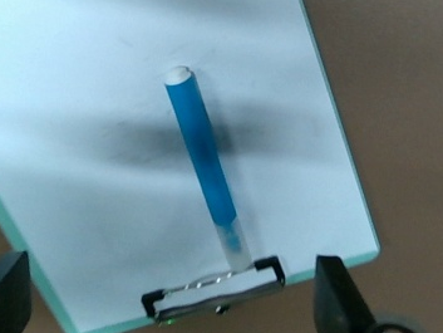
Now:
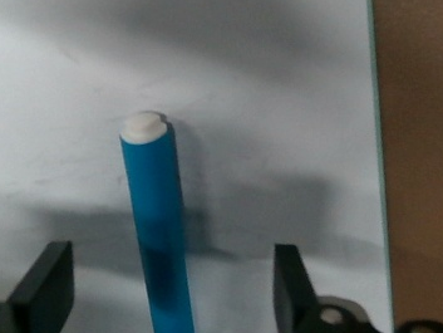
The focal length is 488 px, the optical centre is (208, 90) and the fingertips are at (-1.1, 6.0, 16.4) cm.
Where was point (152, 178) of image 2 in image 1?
[188, 104]
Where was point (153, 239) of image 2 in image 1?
[195, 142]
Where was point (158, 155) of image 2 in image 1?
[189, 90]
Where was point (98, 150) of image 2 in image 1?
[153, 96]
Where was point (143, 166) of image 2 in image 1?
[181, 97]
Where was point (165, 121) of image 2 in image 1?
[189, 70]
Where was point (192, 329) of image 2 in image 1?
[231, 199]
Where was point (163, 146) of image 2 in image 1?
[191, 84]
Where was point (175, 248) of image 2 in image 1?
[209, 146]
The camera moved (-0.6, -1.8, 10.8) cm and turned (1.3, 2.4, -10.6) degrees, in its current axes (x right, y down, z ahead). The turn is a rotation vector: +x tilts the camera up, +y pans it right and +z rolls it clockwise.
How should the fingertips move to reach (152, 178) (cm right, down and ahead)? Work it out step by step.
Same point in image 1: (188, 104)
Lens distortion: small
Corrected for the turn = (188, 104) rotated by (-1.3, -2.4, 10.6) degrees = (164, 109)
Shift in y = 109 − 178 = -69 px
Pixels from centre = 109 − 90 = 19 px
Depth = (focal length × move down − pixels from centre × move ahead) ÷ shift = (488 × (-1.8) − 19 × 10.8) ÷ (-69) = (-878.4 − 205.2) ÷ (-69) = -1083.6 ÷ (-69) = 15.7 cm
Right of the camera = (x − centre x) × depth ÷ focal length = (152 − 208) × 15.7 ÷ 488 = -1.8 cm
Down from the camera = (y − centre y) × depth ÷ focal length = (178 − 90) × 15.7 ÷ 488 = 2.8 cm
Offset = (right, down, depth) − fingertips = (-1.8, 2.8, 15.7) − (-1.1, 6.0, 16.4) = (-0.7, -3.2, -0.7) cm
Between the fingers? no
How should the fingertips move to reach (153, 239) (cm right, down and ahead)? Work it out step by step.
Same point in image 1: (195, 142)
Lens distortion: small
Corrected for the turn = (195, 142) rotated by (-1.3, -2.4, 10.6) degrees = (164, 148)
Shift in y = 148 − 239 = -91 px
Pixels from centre = 148 − 90 = 58 px
Depth = (focal length × move down − pixels from centre × move ahead) ÷ shift = (488 × (-1.8) − 58 × 10.8) ÷ (-91) = (-878.4 − 626.4) ÷ (-91) = -1504.8 ÷ (-91) = 16.5 cm
Right of the camera = (x − centre x) × depth ÷ focal length = (153 − 208) × 16.5 ÷ 488 = -1.9 cm
Down from the camera = (y − centre y) × depth ÷ focal length = (239 − 90) × 16.5 ÷ 488 = 5.0 cm
Offset = (right, down, depth) − fingertips = (-1.9, 5.0, 16.5) − (-1.1, 6.0, 16.4) = (-0.8, -1.0, 0.1) cm
Between the fingers? yes
